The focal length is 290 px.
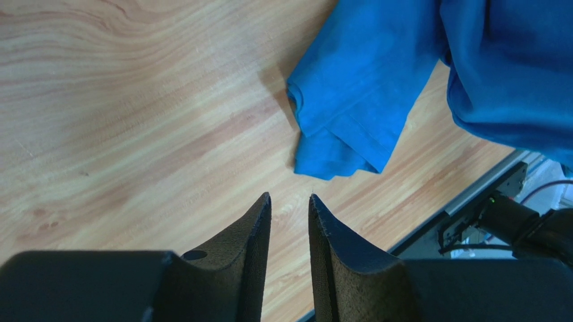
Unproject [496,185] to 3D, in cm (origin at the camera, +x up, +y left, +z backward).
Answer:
(-3.4, -32.5, -45.4)

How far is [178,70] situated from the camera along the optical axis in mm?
178

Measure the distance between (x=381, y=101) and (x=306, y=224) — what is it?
13.7cm

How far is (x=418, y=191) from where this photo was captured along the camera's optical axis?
36.7 cm

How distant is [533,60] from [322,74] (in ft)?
0.48

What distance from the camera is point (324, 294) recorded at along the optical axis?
0.07 metres

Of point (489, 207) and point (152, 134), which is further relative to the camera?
point (489, 207)

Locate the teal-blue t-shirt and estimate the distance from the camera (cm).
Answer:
(363, 86), 23.0 cm

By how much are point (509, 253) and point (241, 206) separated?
45.9cm

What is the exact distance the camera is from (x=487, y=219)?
440 mm

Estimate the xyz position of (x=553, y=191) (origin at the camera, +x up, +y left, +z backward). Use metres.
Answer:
(-0.058, -0.554, -0.607)

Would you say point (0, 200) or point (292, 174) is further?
point (292, 174)

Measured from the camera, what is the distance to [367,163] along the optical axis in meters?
0.27

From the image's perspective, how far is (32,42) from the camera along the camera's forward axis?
14.1cm

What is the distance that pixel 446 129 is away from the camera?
341mm

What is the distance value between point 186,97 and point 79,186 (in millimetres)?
85

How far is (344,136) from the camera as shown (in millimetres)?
244

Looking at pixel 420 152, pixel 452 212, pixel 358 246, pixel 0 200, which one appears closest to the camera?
pixel 358 246
